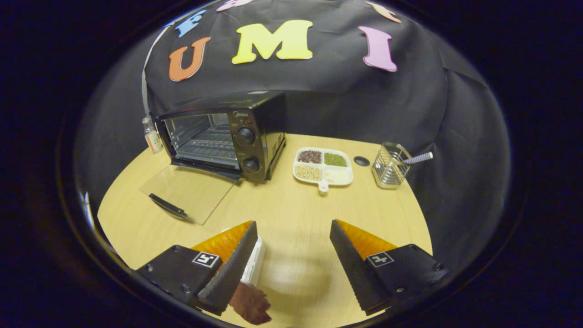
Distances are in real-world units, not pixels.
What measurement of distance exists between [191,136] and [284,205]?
0.427m

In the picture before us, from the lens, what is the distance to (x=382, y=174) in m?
0.329

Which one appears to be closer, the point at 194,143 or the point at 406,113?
the point at 194,143

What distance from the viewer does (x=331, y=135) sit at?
0.640 meters

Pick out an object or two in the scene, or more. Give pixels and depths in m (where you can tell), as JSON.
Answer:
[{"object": "small bottle", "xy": [152, 136]}, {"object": "black toaster oven", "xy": [227, 136]}, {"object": "white divided tray", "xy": [324, 178], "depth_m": 0.345}, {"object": "wire holder", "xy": [389, 166]}]

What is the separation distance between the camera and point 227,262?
67 mm

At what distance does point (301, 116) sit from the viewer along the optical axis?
23.55 inches

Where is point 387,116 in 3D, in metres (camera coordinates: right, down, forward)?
(0.426, -0.266, 0.545)

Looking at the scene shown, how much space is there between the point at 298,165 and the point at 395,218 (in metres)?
0.291

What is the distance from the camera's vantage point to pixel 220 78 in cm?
49.6

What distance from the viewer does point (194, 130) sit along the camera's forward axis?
42.3cm

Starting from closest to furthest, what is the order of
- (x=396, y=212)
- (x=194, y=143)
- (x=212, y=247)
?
1. (x=212, y=247)
2. (x=396, y=212)
3. (x=194, y=143)

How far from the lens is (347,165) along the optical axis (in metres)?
0.388

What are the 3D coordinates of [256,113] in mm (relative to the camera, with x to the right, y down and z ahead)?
(-69, -107, 237)

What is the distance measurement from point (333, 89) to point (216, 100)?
449 millimetres

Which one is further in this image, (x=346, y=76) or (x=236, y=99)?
(x=346, y=76)

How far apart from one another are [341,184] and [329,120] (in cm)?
38.3

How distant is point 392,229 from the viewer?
234 millimetres
